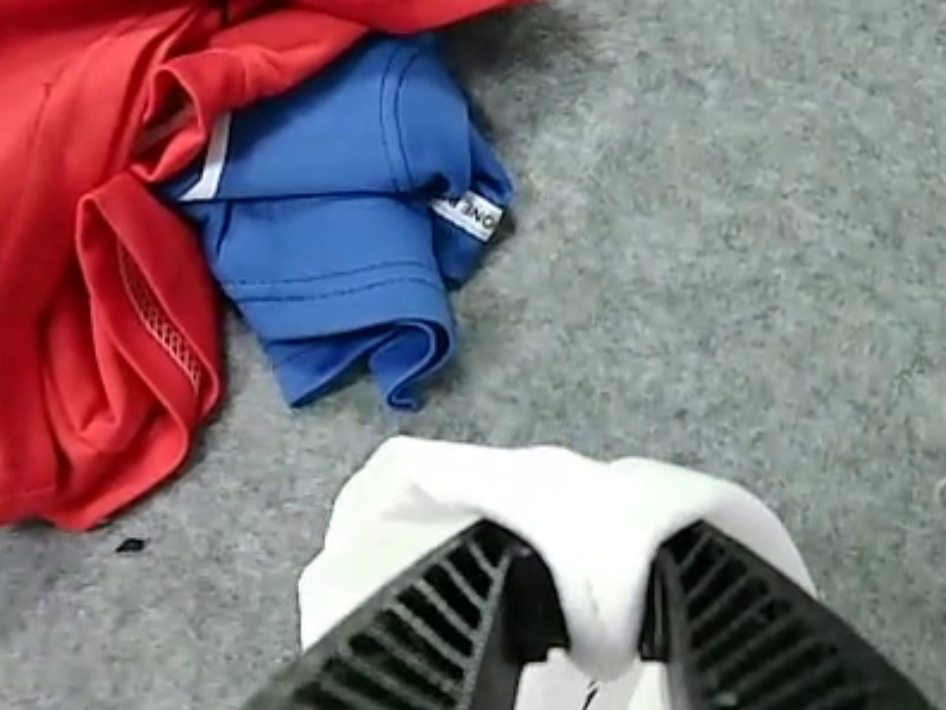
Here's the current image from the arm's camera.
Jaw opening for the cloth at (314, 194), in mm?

88 millimetres or so.

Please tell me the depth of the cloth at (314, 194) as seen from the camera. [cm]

Close to 31.8 centimetres.

